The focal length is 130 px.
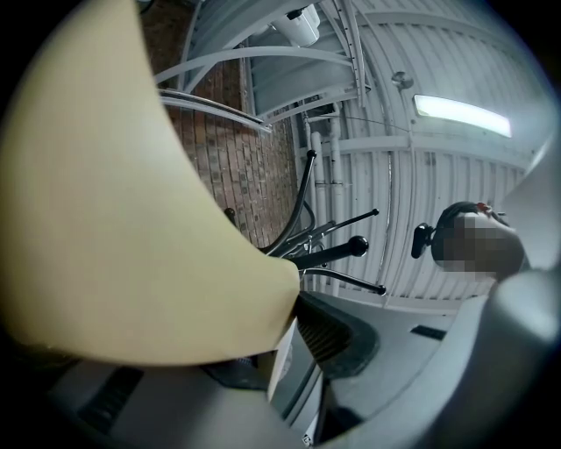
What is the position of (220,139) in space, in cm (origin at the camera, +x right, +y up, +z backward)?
(-32.7, 46.2, -60.0)

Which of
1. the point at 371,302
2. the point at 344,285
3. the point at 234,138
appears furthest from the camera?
the point at 344,285

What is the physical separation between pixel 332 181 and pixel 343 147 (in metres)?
0.425

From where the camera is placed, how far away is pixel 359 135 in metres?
1.203

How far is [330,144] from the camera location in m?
1.055

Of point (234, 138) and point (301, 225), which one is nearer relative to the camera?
point (234, 138)

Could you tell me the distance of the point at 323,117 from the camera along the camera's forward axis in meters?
1.031

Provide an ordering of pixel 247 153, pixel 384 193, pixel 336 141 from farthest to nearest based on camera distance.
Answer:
1. pixel 384 193
2. pixel 336 141
3. pixel 247 153

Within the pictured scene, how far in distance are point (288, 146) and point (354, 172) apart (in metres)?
0.819

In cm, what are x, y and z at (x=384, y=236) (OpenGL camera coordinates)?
(126.3, -13.1, -138.1)

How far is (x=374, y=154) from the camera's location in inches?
46.59

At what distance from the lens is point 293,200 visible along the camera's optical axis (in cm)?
133.1

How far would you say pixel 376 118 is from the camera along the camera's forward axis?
1038mm

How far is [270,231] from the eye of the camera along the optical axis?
3.404ft

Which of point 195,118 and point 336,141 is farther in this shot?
point 336,141

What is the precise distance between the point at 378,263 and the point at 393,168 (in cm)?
119.3

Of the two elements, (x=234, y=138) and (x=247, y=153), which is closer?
(x=234, y=138)

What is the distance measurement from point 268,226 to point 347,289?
1.705m

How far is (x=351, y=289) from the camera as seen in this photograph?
1794 mm

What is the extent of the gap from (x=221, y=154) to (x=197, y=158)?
14.0 centimetres

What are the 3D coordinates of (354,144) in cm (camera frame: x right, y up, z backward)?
(73.9, 82.5, -111.2)

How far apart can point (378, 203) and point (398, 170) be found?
0.432 m

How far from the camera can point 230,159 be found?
2.199 feet
